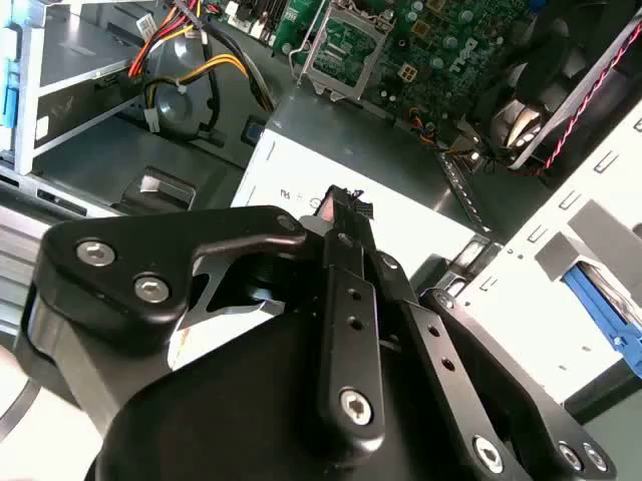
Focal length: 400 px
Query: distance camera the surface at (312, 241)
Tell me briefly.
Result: 4.8 in or so.
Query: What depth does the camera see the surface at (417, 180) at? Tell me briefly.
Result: Approximately 9.6 in.
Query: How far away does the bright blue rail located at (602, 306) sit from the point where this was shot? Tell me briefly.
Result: Approximately 12.8 in.
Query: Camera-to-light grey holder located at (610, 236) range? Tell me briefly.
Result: Looks like 12.4 in.
